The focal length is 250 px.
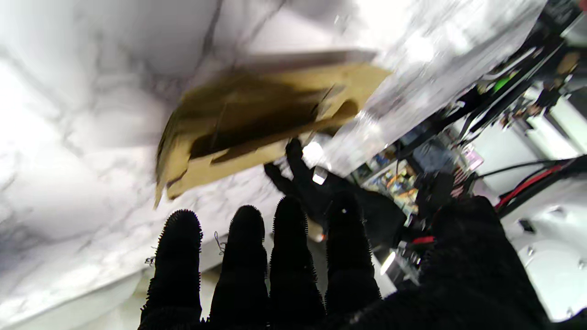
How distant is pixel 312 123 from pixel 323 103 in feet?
0.093

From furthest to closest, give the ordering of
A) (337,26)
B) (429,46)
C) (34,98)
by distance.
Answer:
1. (429,46)
2. (337,26)
3. (34,98)

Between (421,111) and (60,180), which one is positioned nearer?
(60,180)

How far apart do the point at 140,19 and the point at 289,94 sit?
0.118 meters

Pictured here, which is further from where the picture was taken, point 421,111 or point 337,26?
point 421,111

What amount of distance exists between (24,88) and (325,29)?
15.3cm

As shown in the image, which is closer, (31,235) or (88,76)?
(88,76)

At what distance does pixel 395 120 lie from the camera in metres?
0.556

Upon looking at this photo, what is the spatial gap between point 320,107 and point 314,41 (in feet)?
0.309

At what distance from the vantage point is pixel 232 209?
0.446 m

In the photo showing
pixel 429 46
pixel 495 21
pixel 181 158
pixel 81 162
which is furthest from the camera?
pixel 495 21

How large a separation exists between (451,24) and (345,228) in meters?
0.278

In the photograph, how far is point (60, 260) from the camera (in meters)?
0.242

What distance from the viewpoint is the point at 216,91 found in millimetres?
151

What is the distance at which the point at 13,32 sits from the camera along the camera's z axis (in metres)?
0.078

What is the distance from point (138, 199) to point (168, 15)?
0.172 meters

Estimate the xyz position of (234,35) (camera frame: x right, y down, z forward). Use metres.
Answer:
(-0.027, -0.067, 0.127)

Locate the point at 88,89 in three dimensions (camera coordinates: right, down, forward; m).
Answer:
(-0.088, -0.034, 0.109)

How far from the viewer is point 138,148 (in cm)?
16.1

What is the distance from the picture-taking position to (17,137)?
0.109 meters

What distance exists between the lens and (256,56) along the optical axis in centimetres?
14.7

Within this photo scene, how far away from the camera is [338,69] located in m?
0.210

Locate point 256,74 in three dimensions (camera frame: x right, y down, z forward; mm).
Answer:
(-20, -59, 160)
